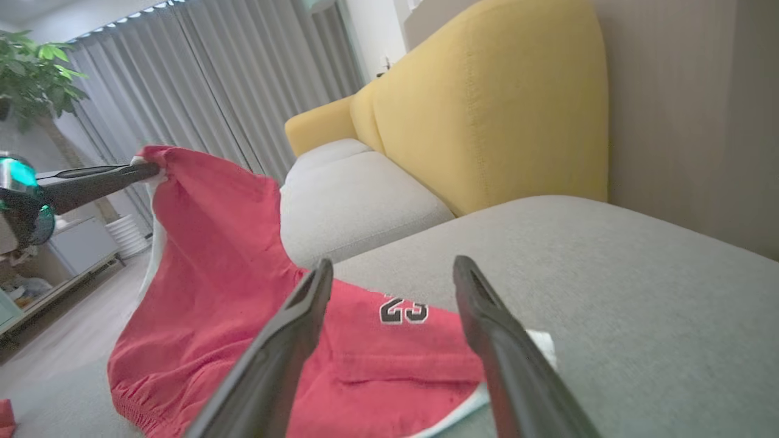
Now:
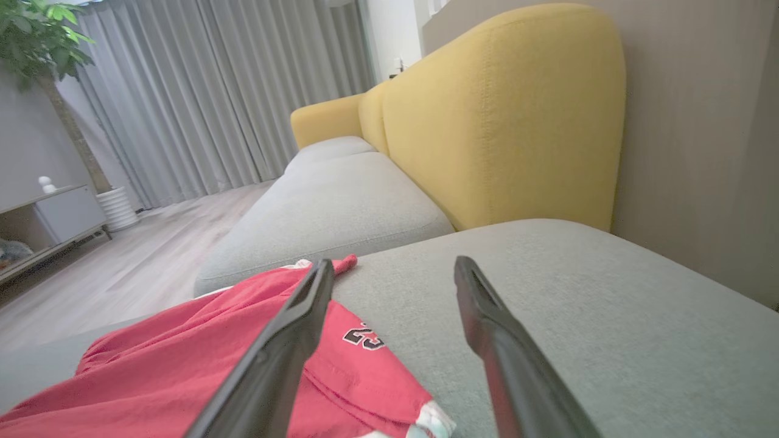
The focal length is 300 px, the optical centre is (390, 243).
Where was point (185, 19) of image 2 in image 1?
[171, 42]
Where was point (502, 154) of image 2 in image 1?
[492, 138]
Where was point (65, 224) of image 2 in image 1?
[79, 256]
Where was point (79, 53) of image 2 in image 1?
[73, 89]
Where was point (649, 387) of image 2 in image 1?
[639, 334]
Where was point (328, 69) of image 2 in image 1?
[316, 74]
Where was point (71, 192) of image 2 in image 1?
[81, 225]
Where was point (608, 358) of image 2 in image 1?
[601, 313]
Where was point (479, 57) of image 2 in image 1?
[459, 48]
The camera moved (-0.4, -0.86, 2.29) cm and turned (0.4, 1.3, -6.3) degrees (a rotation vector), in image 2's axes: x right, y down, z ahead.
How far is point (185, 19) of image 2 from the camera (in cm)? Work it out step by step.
Same point in image 1: (171, 42)
Lens distortion: too large to triangulate
Depth by eye ≈ 279.6 cm
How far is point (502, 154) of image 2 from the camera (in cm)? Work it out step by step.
Same point in image 1: (492, 138)
Lens distortion: small
With the camera's turn undone = (492, 138) rotated by (-0.4, -1.3, 6.3) degrees = (495, 152)
Shift in x = 495 - 502 = -7 px, too small to triangulate
Depth by eye ≈ 53.9 cm
